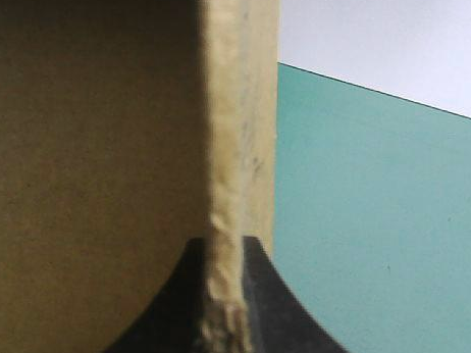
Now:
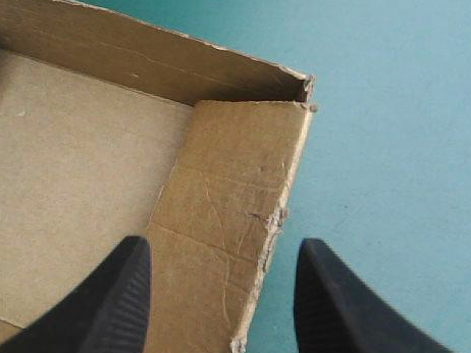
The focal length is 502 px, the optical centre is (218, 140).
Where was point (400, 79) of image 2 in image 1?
[329, 238]
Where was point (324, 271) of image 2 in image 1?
on the gripper
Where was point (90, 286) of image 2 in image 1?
on the gripper
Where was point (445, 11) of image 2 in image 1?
[356, 194]
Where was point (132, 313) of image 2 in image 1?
on the gripper
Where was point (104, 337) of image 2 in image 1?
on the gripper
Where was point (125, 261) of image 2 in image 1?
on the gripper
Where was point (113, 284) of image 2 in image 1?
on the gripper
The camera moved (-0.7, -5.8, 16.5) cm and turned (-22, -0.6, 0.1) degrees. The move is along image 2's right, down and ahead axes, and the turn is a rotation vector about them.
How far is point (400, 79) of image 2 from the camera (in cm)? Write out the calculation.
In image 1: (329, 238)
Lens distortion: small
Without the rotation = (329, 238) rotated by (22, 0.6, -0.1) degrees = (335, 43)
Disparity in x = 335 - 400 = -65 px
Pixels from centre = 335 - 218 = 117 px
Depth = (focal length × move right - pixels from centre × move ahead) / disparity = (502 × (-0.7) - 117 × 16.5) / (-65) = (-351.4 - 1930.5) / (-65) = -2281.9 / (-65) = 35.1 cm
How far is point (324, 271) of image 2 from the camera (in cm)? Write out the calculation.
In image 1: it moves with the camera, so can't triangulate
Depth by eye ≈ 9.9 cm
